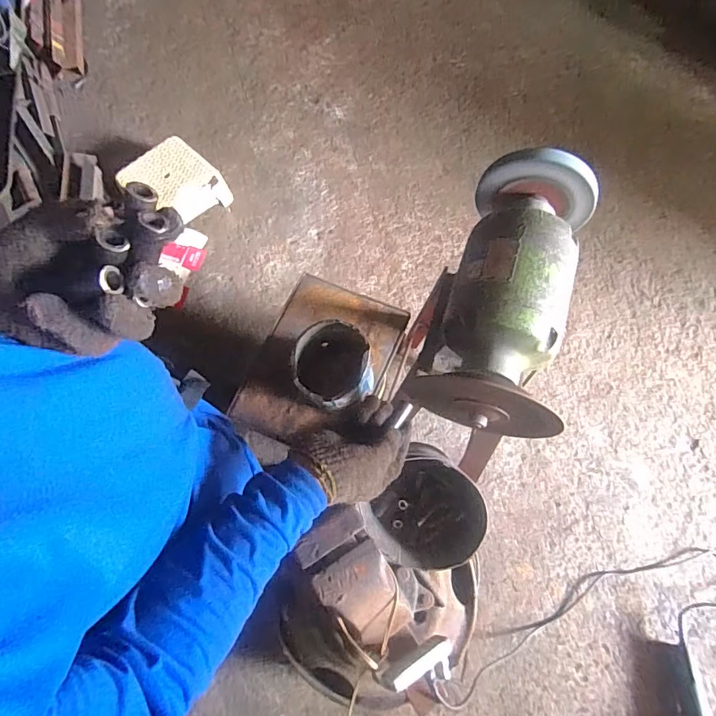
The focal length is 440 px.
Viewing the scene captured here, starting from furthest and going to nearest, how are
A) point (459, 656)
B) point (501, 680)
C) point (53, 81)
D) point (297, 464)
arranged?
point (53, 81) > point (501, 680) > point (459, 656) > point (297, 464)

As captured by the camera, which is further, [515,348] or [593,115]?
[593,115]

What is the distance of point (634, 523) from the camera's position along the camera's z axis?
1.349 m

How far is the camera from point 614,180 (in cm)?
174.6

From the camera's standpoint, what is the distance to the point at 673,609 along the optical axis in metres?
1.274

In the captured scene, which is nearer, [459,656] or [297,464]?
[297,464]

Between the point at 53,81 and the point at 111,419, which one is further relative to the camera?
the point at 53,81

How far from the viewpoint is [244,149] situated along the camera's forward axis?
1.845 meters

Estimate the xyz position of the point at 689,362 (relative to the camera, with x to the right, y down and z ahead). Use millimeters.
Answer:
(1147, 15, 1530)

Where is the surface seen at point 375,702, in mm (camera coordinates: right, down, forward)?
(41, 802, 1031)

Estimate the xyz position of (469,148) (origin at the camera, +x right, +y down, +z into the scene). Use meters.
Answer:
(0.465, -0.873, 1.845)

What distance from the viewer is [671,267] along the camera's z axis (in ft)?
5.429

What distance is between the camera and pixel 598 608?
1.272 metres

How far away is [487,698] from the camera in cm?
120.2

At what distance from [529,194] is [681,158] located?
1621mm

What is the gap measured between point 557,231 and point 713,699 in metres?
1.447

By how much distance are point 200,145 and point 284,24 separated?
820 mm

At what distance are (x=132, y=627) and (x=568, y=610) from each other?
4.227 ft

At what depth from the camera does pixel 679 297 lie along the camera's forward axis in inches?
63.70

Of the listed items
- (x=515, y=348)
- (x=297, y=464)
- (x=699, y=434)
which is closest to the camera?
(x=297, y=464)

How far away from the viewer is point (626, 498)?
1375 millimetres

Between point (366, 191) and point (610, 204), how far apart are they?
3.121ft

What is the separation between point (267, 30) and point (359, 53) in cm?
47.3
